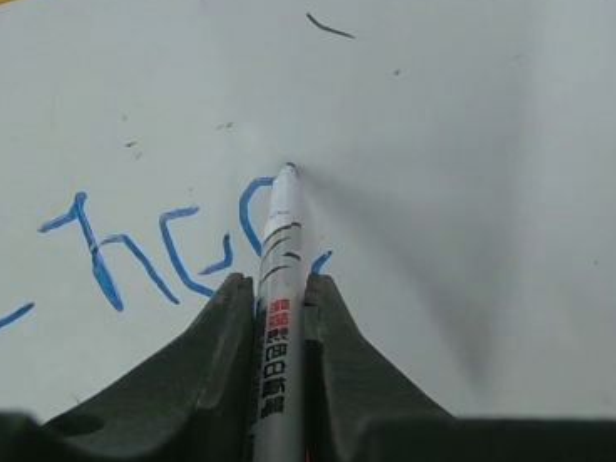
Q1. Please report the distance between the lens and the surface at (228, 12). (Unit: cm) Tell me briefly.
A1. Somewhere near 17.7 cm.

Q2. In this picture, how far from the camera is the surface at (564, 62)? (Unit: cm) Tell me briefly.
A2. About 17.9 cm from the camera.

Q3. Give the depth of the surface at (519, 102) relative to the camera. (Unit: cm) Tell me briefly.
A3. Its depth is about 18.5 cm.

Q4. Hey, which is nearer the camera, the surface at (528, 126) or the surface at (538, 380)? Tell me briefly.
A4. The surface at (528, 126) is closer.

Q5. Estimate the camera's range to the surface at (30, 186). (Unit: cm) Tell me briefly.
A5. Looks like 20.3 cm.

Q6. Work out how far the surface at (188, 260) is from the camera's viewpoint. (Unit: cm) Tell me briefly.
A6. I'd say 21.2 cm.

